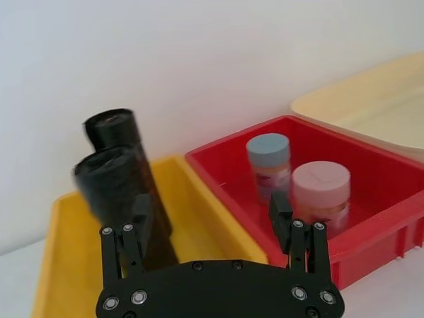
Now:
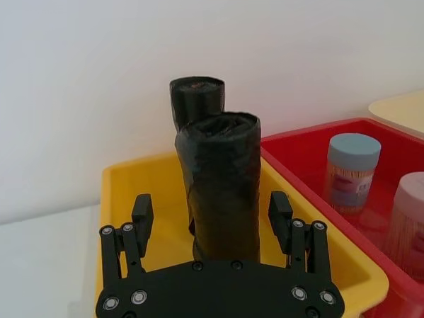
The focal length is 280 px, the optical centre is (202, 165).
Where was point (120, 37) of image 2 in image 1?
[45, 84]
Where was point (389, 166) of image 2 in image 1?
[313, 156]
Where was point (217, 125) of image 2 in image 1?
[106, 158]
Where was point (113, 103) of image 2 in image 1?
[52, 141]
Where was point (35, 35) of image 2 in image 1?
out of view
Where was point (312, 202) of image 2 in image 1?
[225, 203]
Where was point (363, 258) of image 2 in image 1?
[253, 246]
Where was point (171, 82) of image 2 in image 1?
[88, 120]
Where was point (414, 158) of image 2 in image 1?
[327, 147]
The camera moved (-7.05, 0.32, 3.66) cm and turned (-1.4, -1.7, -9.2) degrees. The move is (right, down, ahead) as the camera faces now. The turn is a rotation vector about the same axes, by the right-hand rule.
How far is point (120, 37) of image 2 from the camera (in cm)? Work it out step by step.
Same point in image 1: (45, 84)
Lens distortion: small
Without the rotation = (45, 84) rotated by (1.4, 1.7, 9.2) degrees = (70, 55)
Disparity in x = 70 − 120 = -50 px
Pixels from centre = 70 − 202 = -132 px
Depth = (focal length × move right − pixels from centre × move ahead) / disparity = (280 × (-7.05) − (-132) × 3.66) / (-50) = (-1974 − (-483.12)) / (-50) = -1490.88 / (-50) = 29.8 cm
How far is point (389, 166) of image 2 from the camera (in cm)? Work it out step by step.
Same point in image 1: (313, 156)
Lens distortion: small
Without the rotation = (313, 156) rotated by (1.4, 1.7, 9.2) degrees = (323, 168)
Disparity in x = 323 − 389 = -66 px
Pixels from centre = 323 − 202 = 121 px
Depth = (focal length × move right − pixels from centre × move ahead) / disparity = (280 × (-7.05) − 121 × 3.66) / (-66) = (-1974 − 442.86) / (-66) = -2416.86 / (-66) = 36.6 cm
